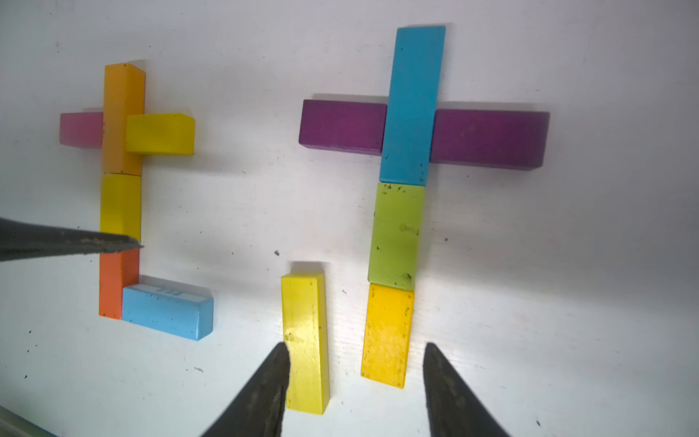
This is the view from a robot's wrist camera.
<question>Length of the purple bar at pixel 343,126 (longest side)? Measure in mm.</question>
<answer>58 mm</answer>
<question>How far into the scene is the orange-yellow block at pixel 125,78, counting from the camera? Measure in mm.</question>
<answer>213 mm</answer>
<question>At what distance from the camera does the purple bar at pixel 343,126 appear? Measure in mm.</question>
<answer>163 mm</answer>
